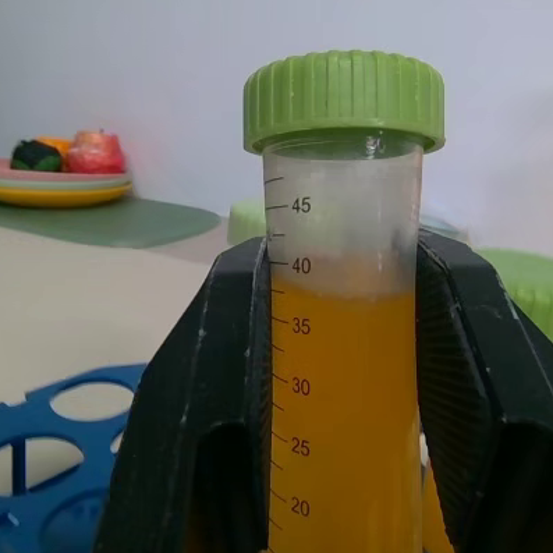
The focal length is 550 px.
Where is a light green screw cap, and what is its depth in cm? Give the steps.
Pixel: (333, 89)
Endpoints: (244, 102), (443, 100)
Span in pixels = √((443 - 244)² + (102 - 100)²) = 199 px
Actual span ≈ 3.2 cm
Distance = focal length · actual span / span in pixels = 550 · 3.2 / 199 = 8.8 cm
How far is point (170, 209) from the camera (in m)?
0.687
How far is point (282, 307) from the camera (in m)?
0.092
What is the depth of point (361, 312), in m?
0.087
